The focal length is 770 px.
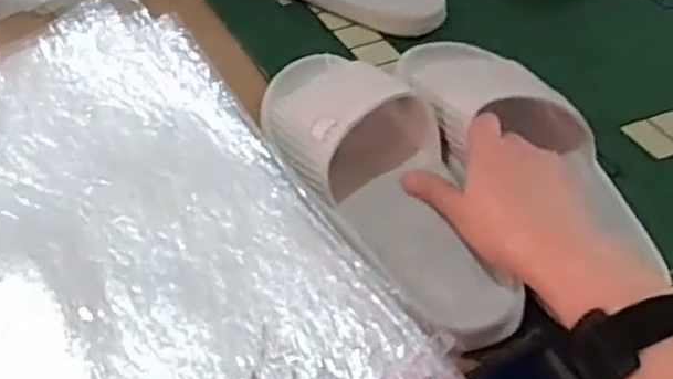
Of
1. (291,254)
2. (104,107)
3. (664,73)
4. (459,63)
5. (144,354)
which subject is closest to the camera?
(144,354)

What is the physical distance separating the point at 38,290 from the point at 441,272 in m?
0.27

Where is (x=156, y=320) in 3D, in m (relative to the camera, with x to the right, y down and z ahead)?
(-0.112, 0.082, 0.474)

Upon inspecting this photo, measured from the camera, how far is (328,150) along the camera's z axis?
580mm

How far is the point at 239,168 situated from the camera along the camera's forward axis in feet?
1.80

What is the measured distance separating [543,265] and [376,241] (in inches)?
4.60

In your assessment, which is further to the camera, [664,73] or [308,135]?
[664,73]

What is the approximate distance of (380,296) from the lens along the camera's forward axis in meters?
0.49

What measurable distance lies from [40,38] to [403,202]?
0.32m

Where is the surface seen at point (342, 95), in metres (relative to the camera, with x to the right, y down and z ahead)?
(0.003, -0.075, 0.616)

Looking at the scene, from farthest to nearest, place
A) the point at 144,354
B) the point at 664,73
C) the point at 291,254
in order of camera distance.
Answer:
the point at 664,73, the point at 291,254, the point at 144,354

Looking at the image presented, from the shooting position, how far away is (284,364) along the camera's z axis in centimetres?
46.2

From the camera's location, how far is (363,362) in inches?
18.28

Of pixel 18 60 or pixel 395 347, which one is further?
pixel 18 60

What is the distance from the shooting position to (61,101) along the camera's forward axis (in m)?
0.56

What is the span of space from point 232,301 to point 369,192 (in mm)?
155

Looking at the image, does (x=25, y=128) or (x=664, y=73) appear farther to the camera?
(x=664, y=73)

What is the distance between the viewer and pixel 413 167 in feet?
1.98

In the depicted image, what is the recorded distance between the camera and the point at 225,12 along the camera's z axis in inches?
30.70

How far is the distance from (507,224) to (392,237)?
8.7cm

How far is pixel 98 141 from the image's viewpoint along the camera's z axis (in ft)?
1.80

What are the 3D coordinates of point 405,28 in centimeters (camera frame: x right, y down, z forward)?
(6.4, -15.6, 75.1)

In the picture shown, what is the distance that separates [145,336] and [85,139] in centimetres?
16.6
